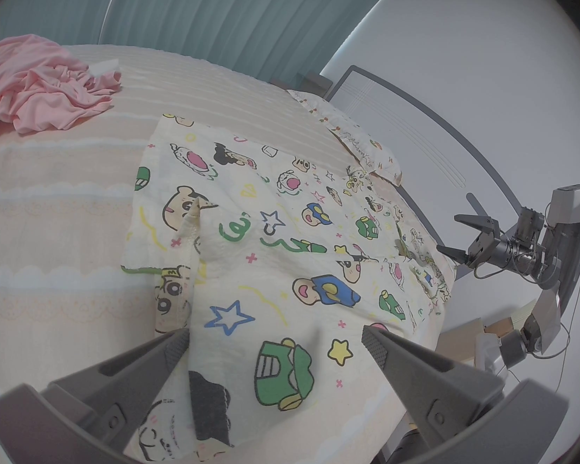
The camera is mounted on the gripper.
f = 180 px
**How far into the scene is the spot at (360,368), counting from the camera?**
12.7 centimeters

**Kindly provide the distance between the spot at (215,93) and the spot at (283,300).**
50.1 centimeters

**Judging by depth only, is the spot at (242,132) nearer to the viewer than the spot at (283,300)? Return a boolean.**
False

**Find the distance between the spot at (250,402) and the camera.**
6.8 centimeters

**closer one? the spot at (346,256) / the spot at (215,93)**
The spot at (346,256)

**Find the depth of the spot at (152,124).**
17.9 centimeters

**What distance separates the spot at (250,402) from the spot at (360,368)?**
10.4 centimeters

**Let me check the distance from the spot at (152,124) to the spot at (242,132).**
14.9 centimeters

